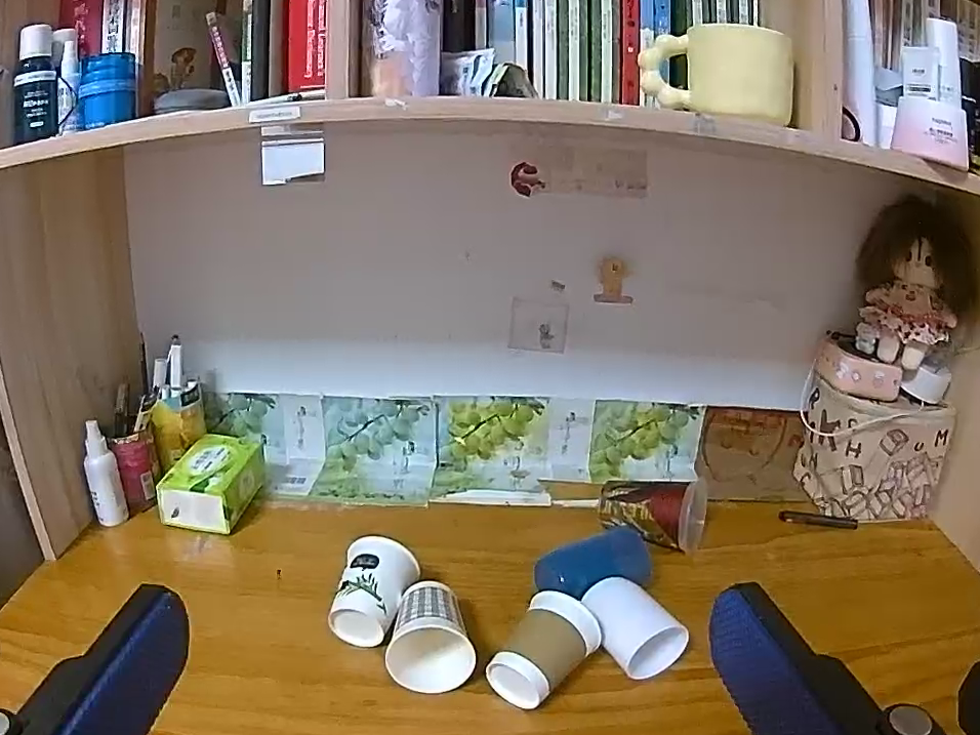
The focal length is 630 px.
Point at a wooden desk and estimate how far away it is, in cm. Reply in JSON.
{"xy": [257, 708], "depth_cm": 46.0}
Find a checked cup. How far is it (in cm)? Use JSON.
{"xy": [431, 639], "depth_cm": 48.0}
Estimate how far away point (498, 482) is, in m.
0.818
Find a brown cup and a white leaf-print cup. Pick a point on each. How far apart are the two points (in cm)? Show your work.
Brown cup: pixel (542, 648), depth ≈ 46.5 cm
White leaf-print cup: pixel (372, 590), depth ≈ 53.2 cm
Difference across the image ≈ 14.2 cm
Depth difference = 53.2 - 46.5 = 6.7 cm
Straight-line distance = √(difference across the image² + depth difference²) = √(14.2² + 6.7²) = 15.7 cm
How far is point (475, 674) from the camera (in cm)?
50.8
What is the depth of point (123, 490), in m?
0.707
